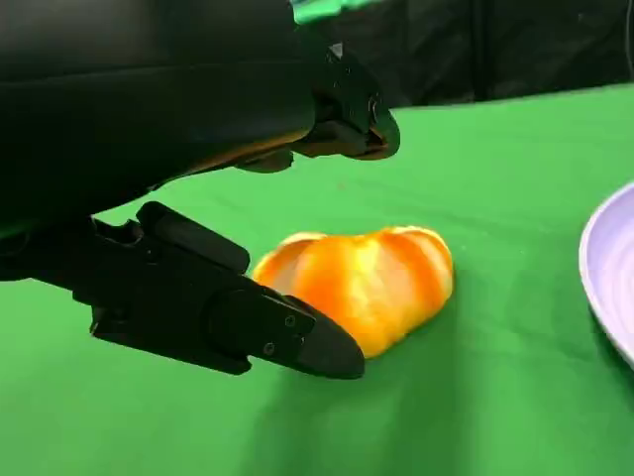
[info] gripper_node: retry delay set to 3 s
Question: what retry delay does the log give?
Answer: 3 s

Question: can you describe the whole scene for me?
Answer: a black gripper reaches in from the left over a bright green surface, with an orange and yellow bread-like item by its jaws. part of a pale purple round dish shows at the right edge. the background at the top is dark.

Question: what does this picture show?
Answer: a black robot gripper next to an orange, bread-like object on a green surface, with part of a light purple dish off to the right.

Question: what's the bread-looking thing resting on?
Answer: the green surface

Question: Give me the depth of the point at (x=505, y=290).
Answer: 19.8 centimeters

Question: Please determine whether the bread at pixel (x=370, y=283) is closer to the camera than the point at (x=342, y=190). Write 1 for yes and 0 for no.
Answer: 1

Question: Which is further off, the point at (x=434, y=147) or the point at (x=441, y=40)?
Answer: The point at (x=441, y=40)

